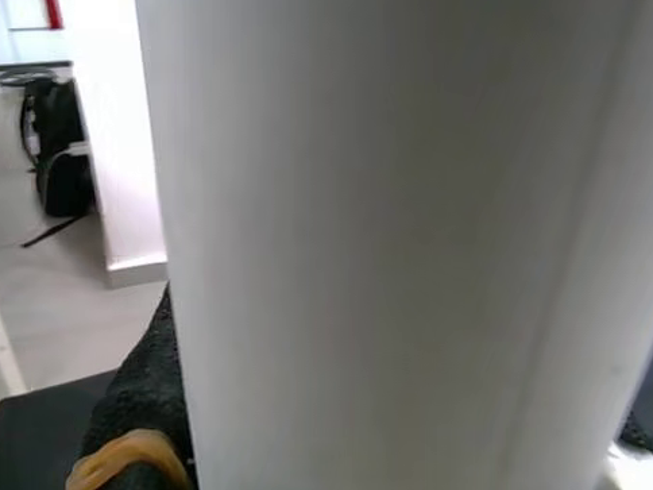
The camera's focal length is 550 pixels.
How long would a straight line from the spot at pixel (3, 419) to the leg at (398, 220) be? Roughly is fine. Answer: 314mm
camera to the leg at (398, 220) distance pls
Roughly is fine. Answer: 38mm
Which sits closer to the camera, the spot at pixel (512, 104) or the spot at pixel (127, 384), in this frame? Answer: The spot at pixel (512, 104)
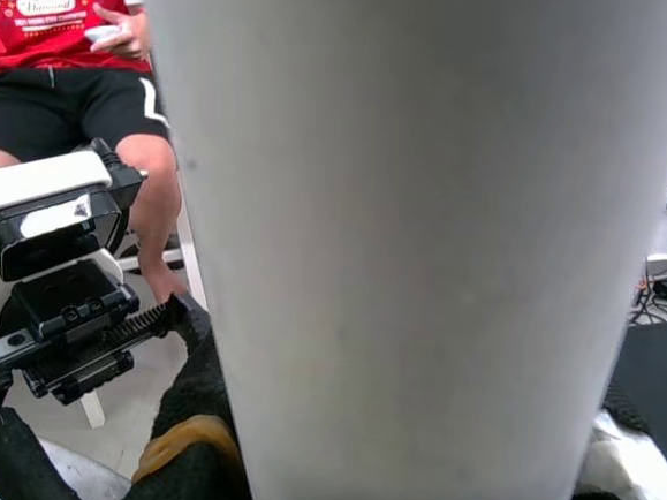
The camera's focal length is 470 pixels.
How long would a straight line from the spot at pixel (555, 144) to the red shirt at (46, 30) be? Roughly is fine. Answer: 1164mm
camera to the red shirt at (46, 30) distance pls
Roughly is fine. Answer: 937mm
Which sits closer to the camera, the spot at pixel (74, 327) or the spot at pixel (555, 144), in this frame? Answer: The spot at pixel (555, 144)
